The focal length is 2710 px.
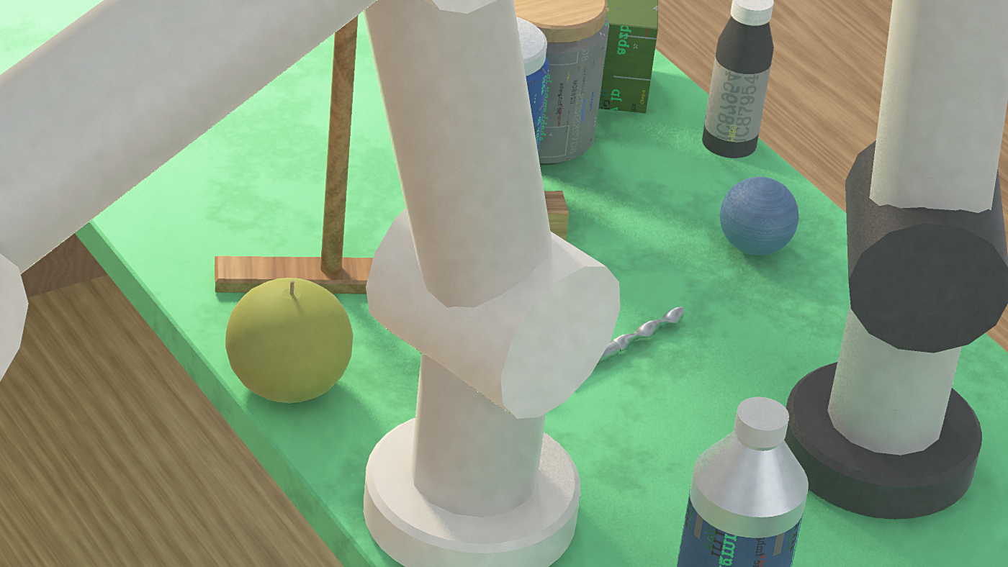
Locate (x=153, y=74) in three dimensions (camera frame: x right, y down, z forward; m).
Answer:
(-0.160, -0.095, 1.234)

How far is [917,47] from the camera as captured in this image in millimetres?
1562

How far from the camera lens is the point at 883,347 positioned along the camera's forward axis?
169.0cm

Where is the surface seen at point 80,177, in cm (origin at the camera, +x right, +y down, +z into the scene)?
(-19.1, -4.8, 121.8)

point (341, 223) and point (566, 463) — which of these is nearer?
point (566, 463)

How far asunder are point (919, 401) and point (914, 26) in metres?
0.27

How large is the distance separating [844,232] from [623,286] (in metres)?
0.19

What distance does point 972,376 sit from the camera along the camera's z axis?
1.86m

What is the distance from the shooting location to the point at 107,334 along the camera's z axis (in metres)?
2.96

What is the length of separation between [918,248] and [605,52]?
0.50 meters

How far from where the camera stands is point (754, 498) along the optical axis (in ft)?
5.11

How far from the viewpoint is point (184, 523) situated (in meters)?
2.73

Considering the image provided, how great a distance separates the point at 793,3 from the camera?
365.2 centimetres

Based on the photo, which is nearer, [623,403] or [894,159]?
[894,159]

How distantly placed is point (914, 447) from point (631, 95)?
456 millimetres

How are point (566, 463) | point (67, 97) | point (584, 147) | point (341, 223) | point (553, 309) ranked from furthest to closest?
point (584, 147) → point (341, 223) → point (566, 463) → point (553, 309) → point (67, 97)

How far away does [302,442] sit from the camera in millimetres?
1747
